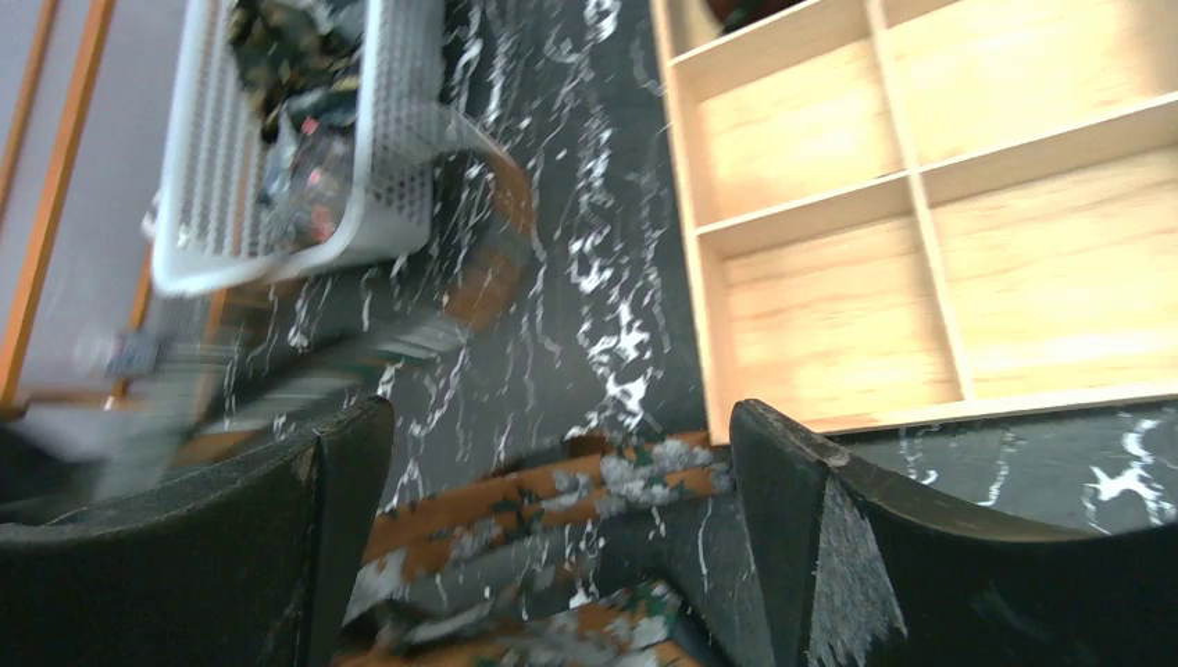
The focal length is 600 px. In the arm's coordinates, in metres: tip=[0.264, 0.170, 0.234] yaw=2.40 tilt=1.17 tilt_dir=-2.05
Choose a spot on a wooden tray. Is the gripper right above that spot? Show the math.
Wooden tray: at (938, 124)
Going straight down, the gripper lands at: (779, 443)
Error right in the picture ≈ 0.096 m
Error up in the picture ≈ 0.163 m
Picture right, in the arm's axes = (cos(yaw), sin(yaw)) = (cos(2.40), sin(2.40)) = (-0.737, 0.675)
Picture up, in the arm's axes = (-sin(yaw), cos(yaw)) = (-0.675, -0.737)
Move = error right * picture right + error up * picture up = 0.096 * (-0.737, 0.675) + 0.163 * (-0.675, -0.737) = (-0.181, -0.055) m
Target = tip + move = (0.264, 0.170) + (-0.181, -0.055) = (0.083, 0.115) m
Length of the move = sqrt((-0.181)^2 + (-0.055)^2) = 0.189 m
Lined up (within 0.02 m)? 0.189 >= 0.02, so no
